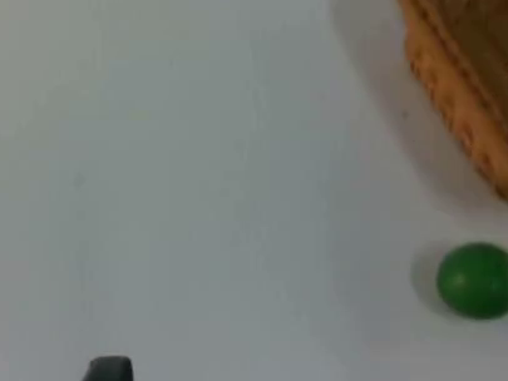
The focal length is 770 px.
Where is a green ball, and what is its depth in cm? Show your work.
Position in the image: (478, 278)
Opposite edges: (480, 242), (480, 318)
Apparent size = 318 - 242 = 76 px
True size ≈ 4.2 cm
Distance = focal length * true size / apparent size = 770 * 4.2 / 76 = 42.6 cm
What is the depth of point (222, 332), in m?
0.419
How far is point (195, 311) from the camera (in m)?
0.423
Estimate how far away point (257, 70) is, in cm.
50.3
